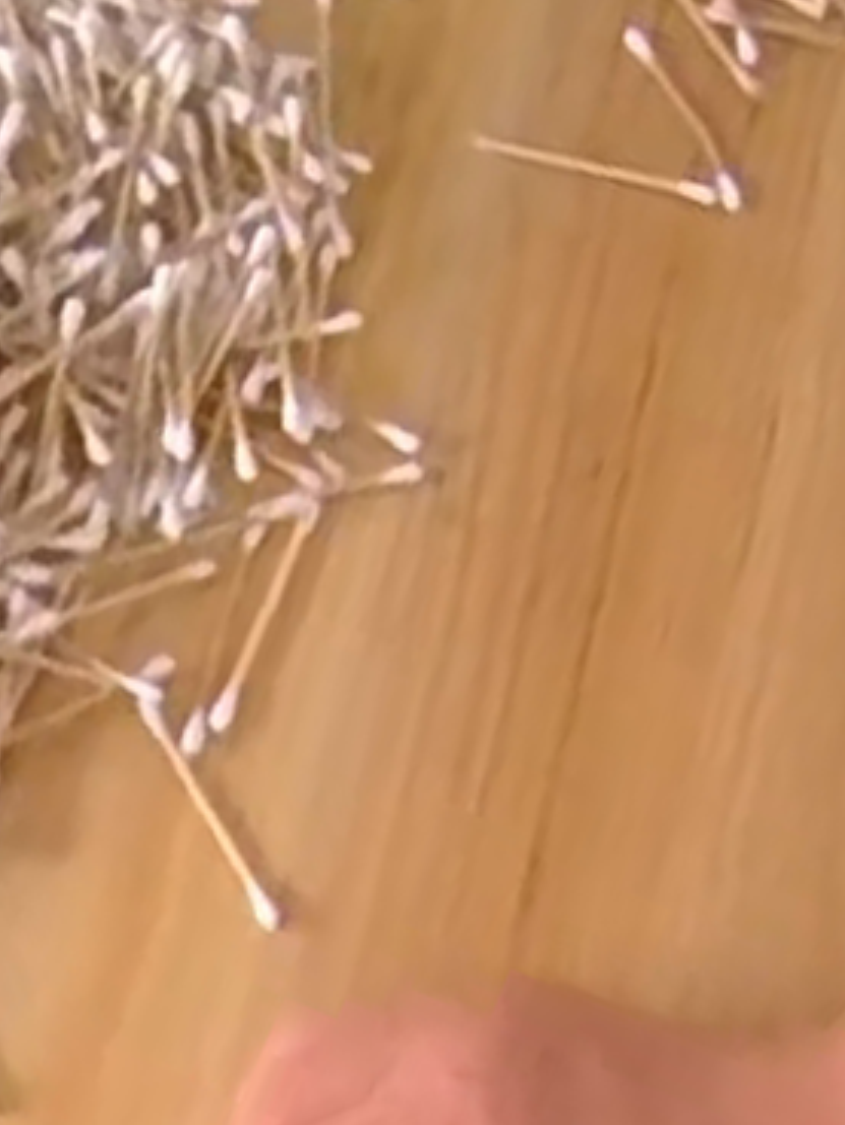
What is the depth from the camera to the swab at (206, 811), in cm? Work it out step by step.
Edge pixels: (147, 697), (280, 931)
Real size across the line of sight: about 6.5 cm
Apparent size = sqrt((280 - 147)^2 + (931 - 697)^2) = 269 px
Focal length: about 2190 px
Distance = focal length * real size / apparent size = 2190 * 6.5 / 269 = 52.9 cm
